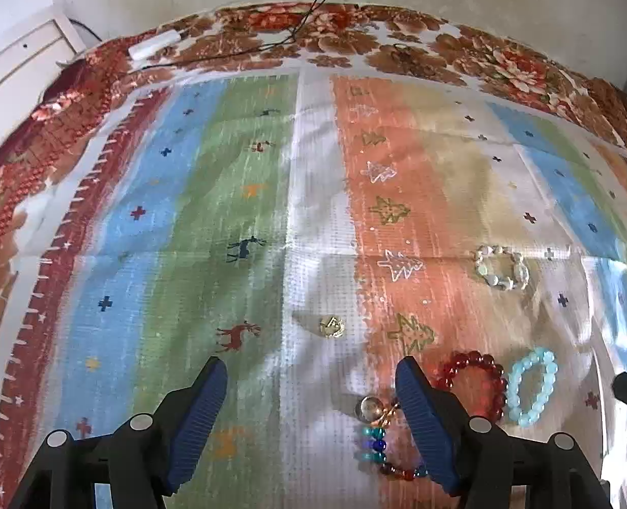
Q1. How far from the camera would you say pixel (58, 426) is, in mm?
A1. 168 mm.

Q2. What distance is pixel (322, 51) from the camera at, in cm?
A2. 58.2 cm.

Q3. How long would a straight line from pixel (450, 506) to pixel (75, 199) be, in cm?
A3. 52.2 cm.

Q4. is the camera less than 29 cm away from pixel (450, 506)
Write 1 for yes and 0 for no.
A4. 1

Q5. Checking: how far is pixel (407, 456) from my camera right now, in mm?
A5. 180 mm.

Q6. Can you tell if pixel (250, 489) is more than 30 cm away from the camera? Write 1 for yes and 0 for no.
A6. 0

